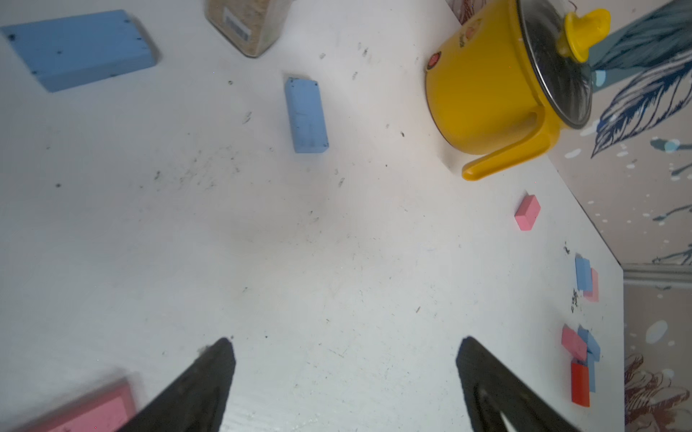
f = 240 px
(1) What's the camera depth reading for the point at (601, 158) (mm)? Roughly is fine.
Solution: Approx. 514 millimeters.
(2) which one is more distant the pink block near (89, 410) or the blue block near (307, 114)
Solution: The blue block.
(3) I need to know which of the point at (530, 360) and the point at (193, 194) is farther from the camera.
Solution: The point at (530, 360).
(4) Does the point at (568, 135) appear deeper in the image than the point at (201, 213)? Reply YES or NO.
Solution: YES.
(5) What's the z-distance of the point at (538, 70) from the camera (mm)? Roughly is fine.
Solution: Approx. 218 millimeters.
(6) Give the depth of the point at (464, 224) relative to the camera. [mm] Roughly is fine.
Solution: Approx. 333 millimeters.
